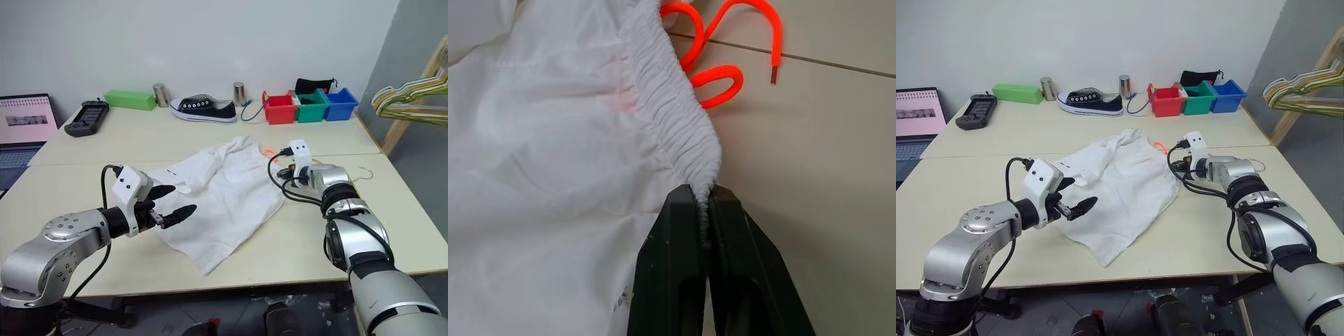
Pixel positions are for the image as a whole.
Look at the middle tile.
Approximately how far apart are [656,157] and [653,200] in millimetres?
16

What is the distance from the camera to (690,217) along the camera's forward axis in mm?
70

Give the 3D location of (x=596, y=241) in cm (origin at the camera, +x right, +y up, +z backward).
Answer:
(-2.6, -2.6, -9.9)

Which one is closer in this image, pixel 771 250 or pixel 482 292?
pixel 771 250

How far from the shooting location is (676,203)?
74 mm

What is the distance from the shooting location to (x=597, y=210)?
0.105 m

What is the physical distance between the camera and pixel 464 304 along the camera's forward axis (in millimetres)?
104

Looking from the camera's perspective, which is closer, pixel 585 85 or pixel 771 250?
pixel 771 250

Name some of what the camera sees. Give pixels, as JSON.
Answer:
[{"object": "orange drawstring", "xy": [698, 45]}]

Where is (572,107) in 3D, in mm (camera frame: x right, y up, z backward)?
(-43, 27, -122)

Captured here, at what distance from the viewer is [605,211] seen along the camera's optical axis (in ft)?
0.342

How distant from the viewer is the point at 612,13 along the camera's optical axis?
0.447ft

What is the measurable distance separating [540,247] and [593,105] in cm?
6.2

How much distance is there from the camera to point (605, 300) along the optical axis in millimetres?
88

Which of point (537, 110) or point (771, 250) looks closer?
point (771, 250)

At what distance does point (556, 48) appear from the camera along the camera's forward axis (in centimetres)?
13.7

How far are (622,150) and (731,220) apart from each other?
0.057 meters

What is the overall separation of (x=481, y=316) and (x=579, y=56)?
4.55 inches
